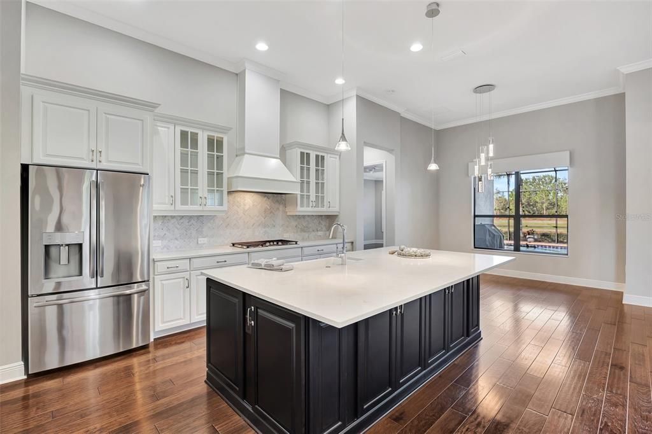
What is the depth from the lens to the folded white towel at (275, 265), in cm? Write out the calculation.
Edge pixels: (262, 264), (285, 265)
Actual span parallel to the image plane ≈ 18.9 cm
Apparent span = sqrt((285 - 262)^2 + (265 - 264)^2) = 23 px
Focal length ≈ 310 px
Distance = focal length * actual span / apparent span = 310 * 18.9 / 23 = 254.7 cm
